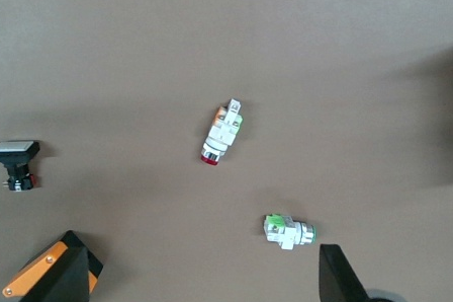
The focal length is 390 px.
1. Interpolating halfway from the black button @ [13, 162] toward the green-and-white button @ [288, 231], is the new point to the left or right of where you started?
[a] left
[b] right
[b] right
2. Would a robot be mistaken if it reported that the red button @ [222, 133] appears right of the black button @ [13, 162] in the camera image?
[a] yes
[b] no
[b] no
